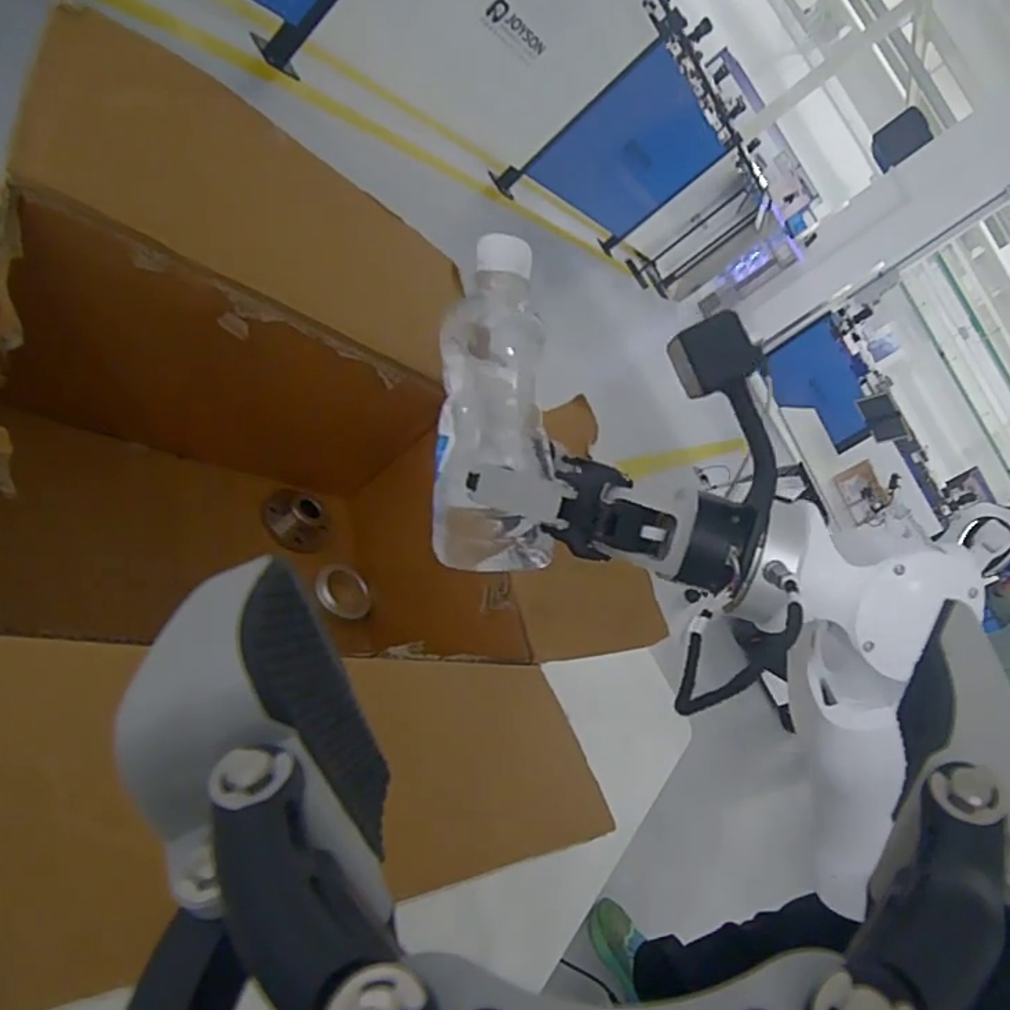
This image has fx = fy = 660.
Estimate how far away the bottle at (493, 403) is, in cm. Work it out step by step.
True span ≈ 18.2 cm
Endpoints: (491, 571), (497, 235)
Span in the image = sqrt((497 - 491)^2 + (571 - 235)^2) = 336 px
Depth = focal length * true span / span in the image = 660 * 18.2 / 336 = 35.8 cm
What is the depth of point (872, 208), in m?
4.413
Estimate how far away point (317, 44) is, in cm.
203.5
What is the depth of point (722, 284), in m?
5.349
